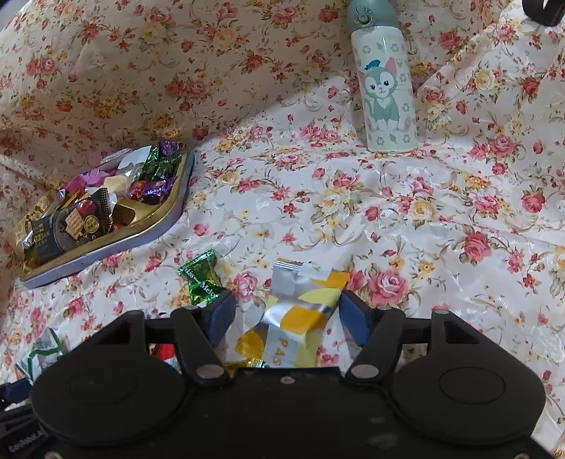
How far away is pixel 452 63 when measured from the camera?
8.98 inches

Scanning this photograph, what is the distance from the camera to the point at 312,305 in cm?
13.3

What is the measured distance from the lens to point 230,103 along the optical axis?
34.1 cm

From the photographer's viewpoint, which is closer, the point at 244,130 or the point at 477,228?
the point at 477,228

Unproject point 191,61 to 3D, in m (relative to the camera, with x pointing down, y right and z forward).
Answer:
(-0.213, -0.123, 0.264)

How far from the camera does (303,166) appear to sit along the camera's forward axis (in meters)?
0.271

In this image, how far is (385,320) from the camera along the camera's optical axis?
0.083 meters

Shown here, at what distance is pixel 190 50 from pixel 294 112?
168 mm

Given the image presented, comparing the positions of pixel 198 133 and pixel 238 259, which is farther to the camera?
pixel 198 133

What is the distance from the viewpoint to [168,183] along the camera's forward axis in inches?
9.84

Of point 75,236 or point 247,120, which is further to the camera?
point 247,120

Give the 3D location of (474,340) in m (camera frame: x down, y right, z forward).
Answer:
(0.035, 0.058, 0.063)

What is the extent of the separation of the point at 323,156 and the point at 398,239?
0.466 ft

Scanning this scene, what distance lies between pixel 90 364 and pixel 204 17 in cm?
32.5

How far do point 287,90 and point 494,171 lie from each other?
0.940 ft

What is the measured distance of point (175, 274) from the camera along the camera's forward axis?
210 millimetres

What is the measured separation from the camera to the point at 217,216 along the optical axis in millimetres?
248
